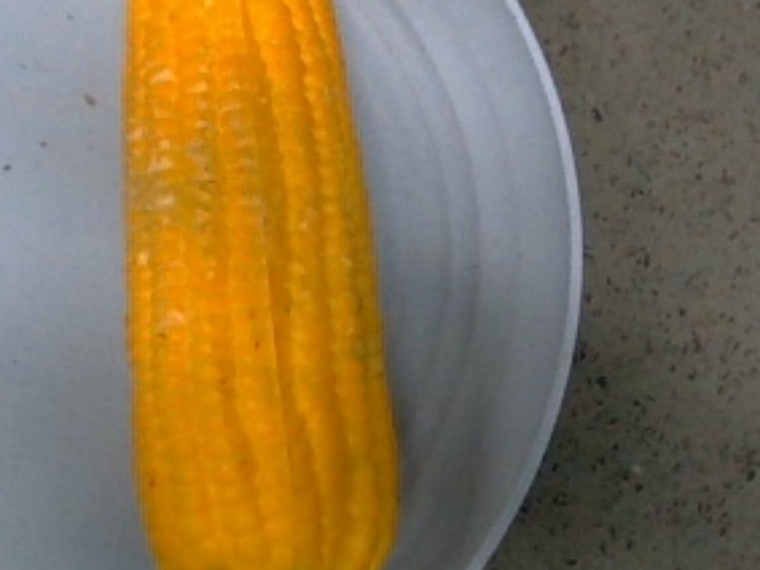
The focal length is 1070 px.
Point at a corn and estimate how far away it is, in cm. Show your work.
Location: (253, 315)
Edges: (126, 235), (369, 211)
Span in the image = √((369 - 126)² + (235 - 211)²) = 244 px
True span ≈ 4.7 cm
Distance = focal length · true span / span in the image = 1070 · 4.7 / 244 = 20.6 cm
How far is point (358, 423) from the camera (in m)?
0.192
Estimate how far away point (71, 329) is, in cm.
22.9
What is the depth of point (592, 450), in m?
0.252
